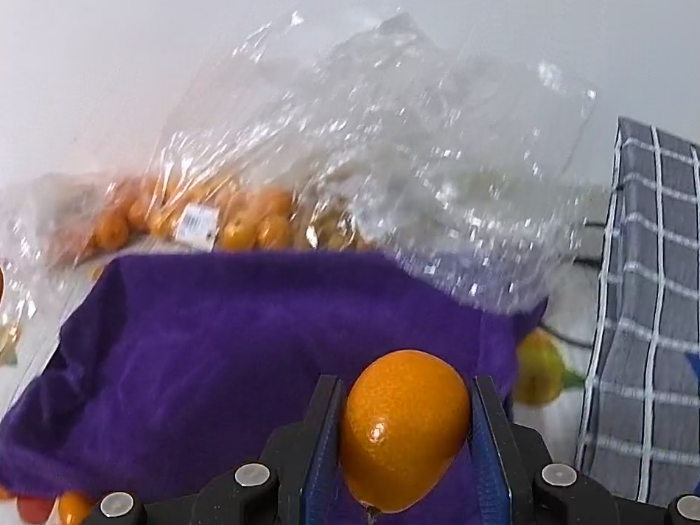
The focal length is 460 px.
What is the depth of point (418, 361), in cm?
10.9
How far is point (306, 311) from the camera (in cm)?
33.6
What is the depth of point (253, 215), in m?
0.395
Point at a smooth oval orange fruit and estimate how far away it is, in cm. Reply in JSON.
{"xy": [406, 411], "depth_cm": 9.9}
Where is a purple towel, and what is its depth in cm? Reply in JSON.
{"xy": [173, 371], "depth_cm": 29.4}
